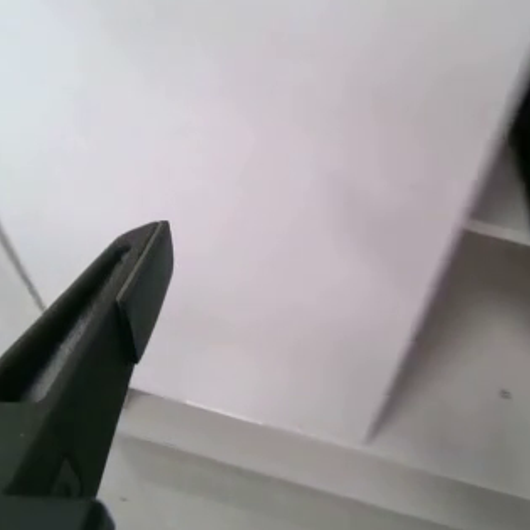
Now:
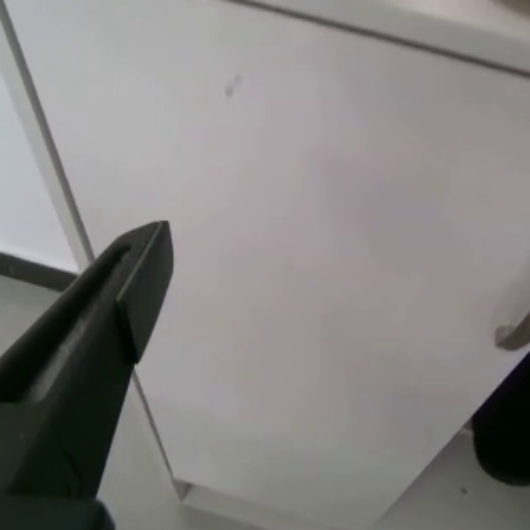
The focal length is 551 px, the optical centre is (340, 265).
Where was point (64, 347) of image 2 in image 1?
on the gripper
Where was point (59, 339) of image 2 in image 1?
on the gripper
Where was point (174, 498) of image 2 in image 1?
hidden
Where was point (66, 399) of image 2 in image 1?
on the gripper
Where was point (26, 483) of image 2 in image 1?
on the gripper
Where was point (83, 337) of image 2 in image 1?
on the gripper
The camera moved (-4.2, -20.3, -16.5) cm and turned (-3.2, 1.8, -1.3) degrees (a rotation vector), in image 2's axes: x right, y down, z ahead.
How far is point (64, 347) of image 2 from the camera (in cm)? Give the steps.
Same point in image 1: it moves with the camera, so can't triangulate
Depth ~ 8.8 cm
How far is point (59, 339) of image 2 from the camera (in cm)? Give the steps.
Same point in image 1: it moves with the camera, so can't triangulate
Depth ~ 8.8 cm
